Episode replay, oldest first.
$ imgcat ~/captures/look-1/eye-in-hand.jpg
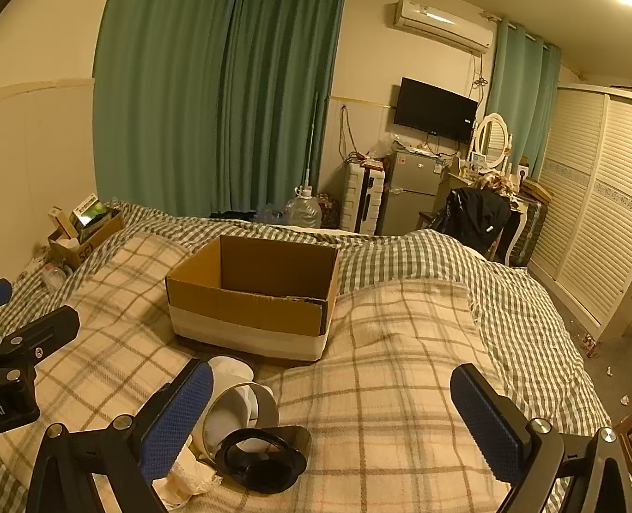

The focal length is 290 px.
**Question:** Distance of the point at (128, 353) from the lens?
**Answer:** 28.2 centimeters

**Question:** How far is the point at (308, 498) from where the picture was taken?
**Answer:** 15.6 centimeters

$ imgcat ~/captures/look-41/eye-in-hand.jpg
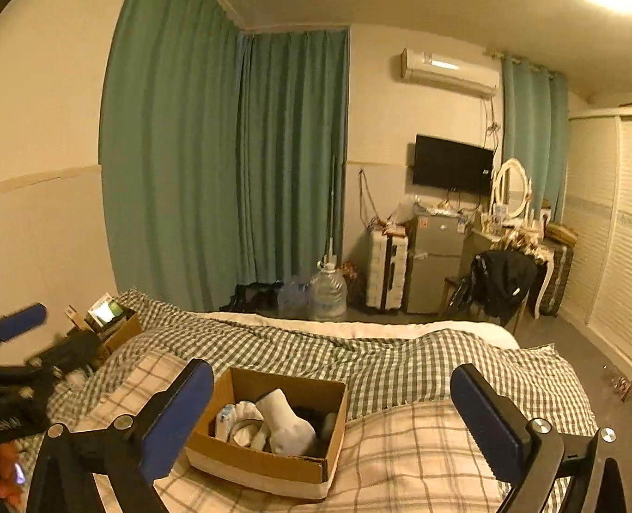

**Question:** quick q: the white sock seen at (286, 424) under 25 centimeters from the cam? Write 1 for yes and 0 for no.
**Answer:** 0

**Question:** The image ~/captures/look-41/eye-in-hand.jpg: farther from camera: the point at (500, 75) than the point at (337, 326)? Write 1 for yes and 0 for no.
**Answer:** 1

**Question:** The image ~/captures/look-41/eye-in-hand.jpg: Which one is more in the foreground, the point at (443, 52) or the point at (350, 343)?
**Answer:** the point at (350, 343)

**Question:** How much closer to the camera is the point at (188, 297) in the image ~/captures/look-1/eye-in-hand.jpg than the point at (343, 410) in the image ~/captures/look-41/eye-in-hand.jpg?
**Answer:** 5.9 centimeters

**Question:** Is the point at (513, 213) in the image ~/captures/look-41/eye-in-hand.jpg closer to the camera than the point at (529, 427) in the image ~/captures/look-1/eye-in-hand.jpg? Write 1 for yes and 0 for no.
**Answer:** 0

